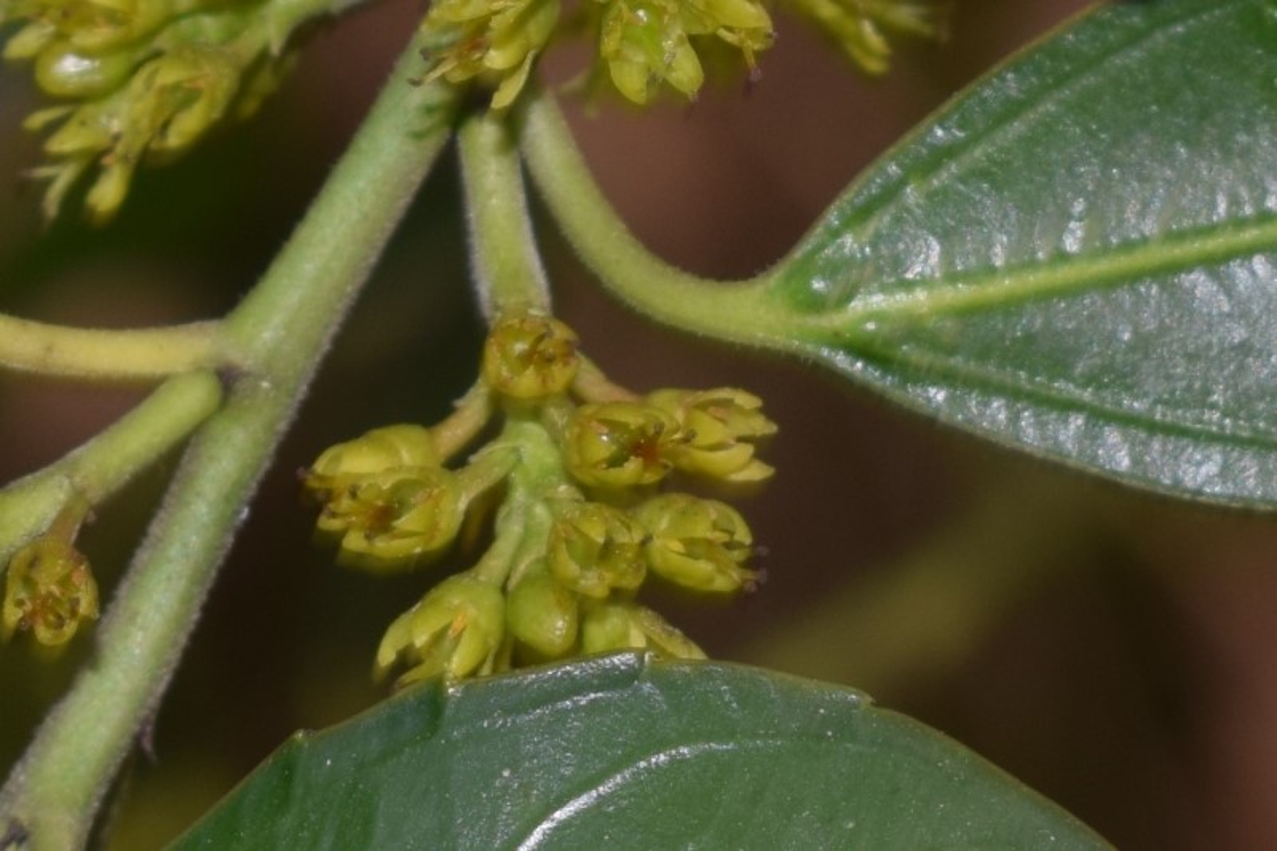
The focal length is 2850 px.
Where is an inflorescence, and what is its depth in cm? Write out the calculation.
Pixel: (546, 508)
Edge pixels: (339, 550), (766, 467)
Size in the image = √((766 − 339)² + (550 − 467)²) = 435 px
True size ≈ 1.0 cm
Distance = focal length × true size / size in the image = 2850 × 1.0 / 435 = 6.6 cm
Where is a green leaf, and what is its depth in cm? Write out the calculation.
Pixel: (636, 770)
Edge pixels: (195, 827), (1102, 840)
Size in the image = √((1102 − 195)² + (840 − 827)²) = 907 px
True size ≈ 2.0 cm
Distance = focal length × true size / size in the image = 2850 × 2.0 / 907 = 6.3 cm
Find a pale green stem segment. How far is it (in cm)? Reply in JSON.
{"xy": [626, 248], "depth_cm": 7.0}
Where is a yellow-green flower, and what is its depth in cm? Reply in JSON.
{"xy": [396, 516], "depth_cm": 6.8}
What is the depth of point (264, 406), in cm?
6.9
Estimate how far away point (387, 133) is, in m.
0.073
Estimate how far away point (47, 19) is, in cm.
7.4
